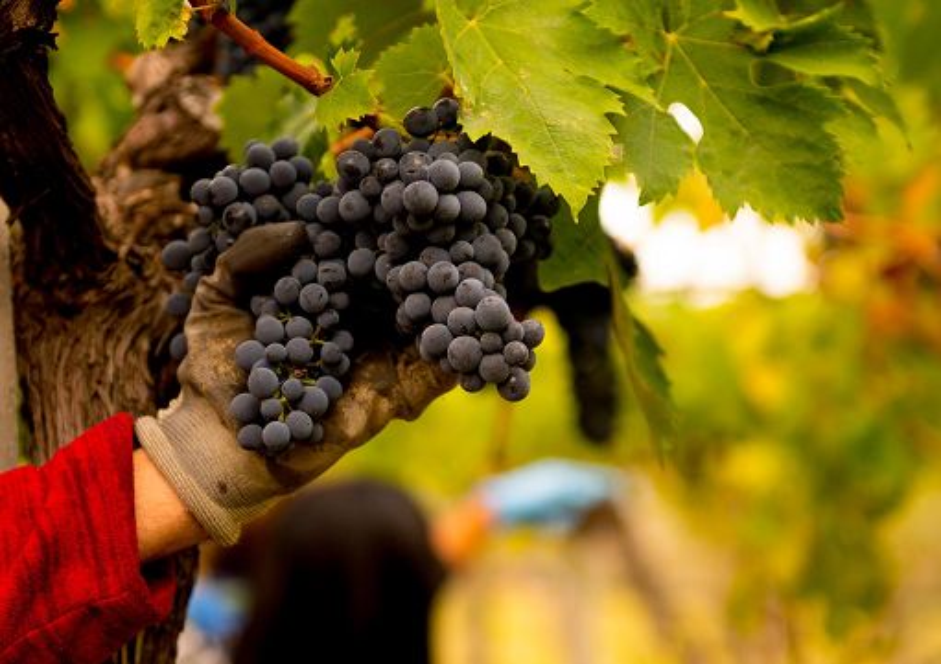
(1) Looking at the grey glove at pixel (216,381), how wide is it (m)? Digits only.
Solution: 0.121
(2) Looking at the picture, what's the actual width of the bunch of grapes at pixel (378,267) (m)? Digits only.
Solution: 0.235
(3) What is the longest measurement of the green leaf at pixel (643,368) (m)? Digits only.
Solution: 0.139
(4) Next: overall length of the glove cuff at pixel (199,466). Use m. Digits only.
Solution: 0.090
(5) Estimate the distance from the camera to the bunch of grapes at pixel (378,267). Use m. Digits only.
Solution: 1.125
